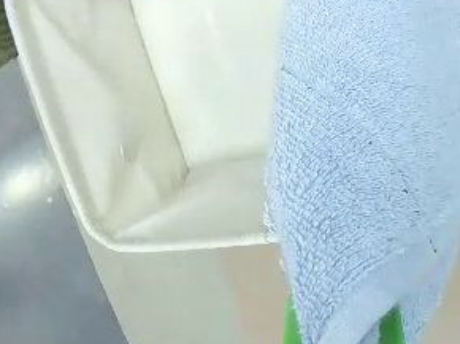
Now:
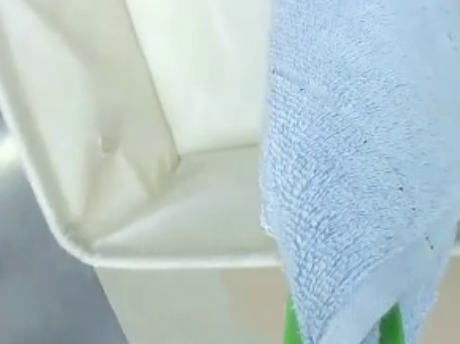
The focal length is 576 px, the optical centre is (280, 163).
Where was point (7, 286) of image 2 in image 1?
[21, 312]
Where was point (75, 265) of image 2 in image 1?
[90, 289]
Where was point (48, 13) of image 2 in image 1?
[79, 46]
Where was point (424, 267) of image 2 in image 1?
moved
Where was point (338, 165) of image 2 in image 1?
moved
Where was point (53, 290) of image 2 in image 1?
[66, 316]
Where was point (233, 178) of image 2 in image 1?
[232, 184]
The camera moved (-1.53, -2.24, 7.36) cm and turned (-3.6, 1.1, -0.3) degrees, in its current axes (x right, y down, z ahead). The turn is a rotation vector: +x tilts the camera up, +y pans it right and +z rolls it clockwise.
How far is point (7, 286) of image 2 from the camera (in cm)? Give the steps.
Same point in image 1: (21, 312)
Lens distortion: too large to triangulate
Depth by eye ≈ 215.2 cm
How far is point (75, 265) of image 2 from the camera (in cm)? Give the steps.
Same point in image 1: (90, 289)
Lens distortion: too large to triangulate
Depth by eye ≈ 193.1 cm
